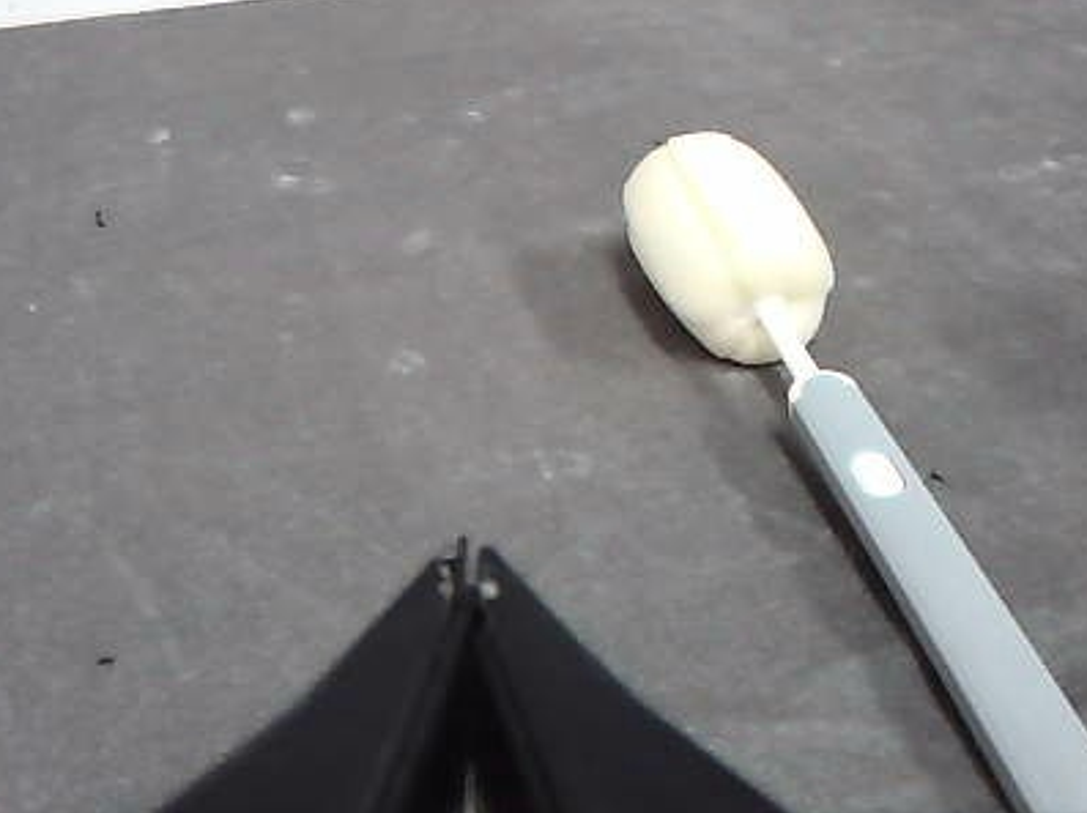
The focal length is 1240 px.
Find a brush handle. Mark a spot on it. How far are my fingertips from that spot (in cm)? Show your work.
Where the fingertips would meet: pixel (466, 589), depth ≈ 13.3 cm
Brush handle: pixel (1058, 776), depth ≈ 23.9 cm
Ahead = object depth - fingertip depth = 23.9 - 13.3 = 10.6 cm
Right of the fingertips ≈ 11.3 cm
Down from the fingertips ≈ 5.7 cm
Distance = √(ahead² + right² + down²) = √(10.6² + 11.3² + 5.7²) = 16.5 cm
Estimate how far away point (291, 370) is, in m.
0.393
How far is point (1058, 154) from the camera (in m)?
0.508
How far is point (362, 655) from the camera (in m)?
0.105
